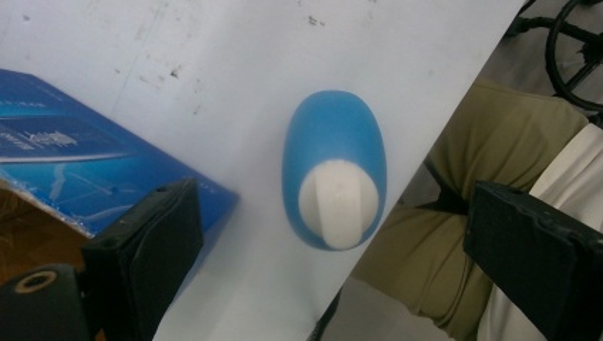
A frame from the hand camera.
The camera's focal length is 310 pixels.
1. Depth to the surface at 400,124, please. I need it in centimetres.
Depth: 30.5 cm.
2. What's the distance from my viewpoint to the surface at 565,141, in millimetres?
Its depth is about 410 mm.
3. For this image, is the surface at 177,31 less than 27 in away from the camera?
Yes
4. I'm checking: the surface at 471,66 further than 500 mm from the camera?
No
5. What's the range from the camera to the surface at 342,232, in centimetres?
The surface at 342,232 sits about 11.9 cm away.
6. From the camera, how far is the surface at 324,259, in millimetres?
329 mm from the camera.
